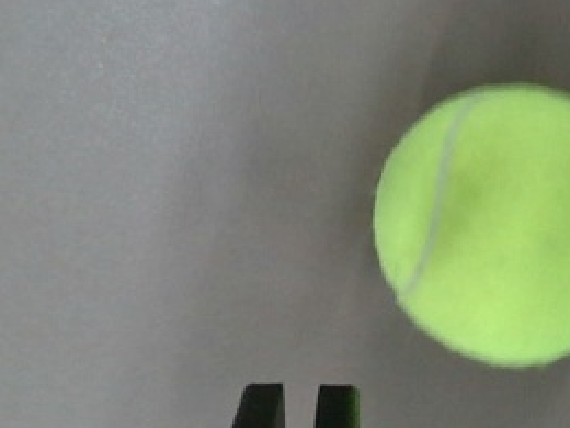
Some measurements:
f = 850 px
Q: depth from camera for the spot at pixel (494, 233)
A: That's 6.2 inches.
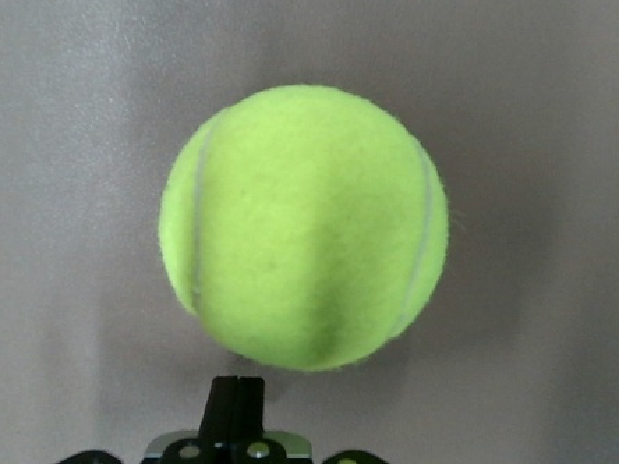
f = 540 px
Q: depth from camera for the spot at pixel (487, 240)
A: That's 6.5 inches.
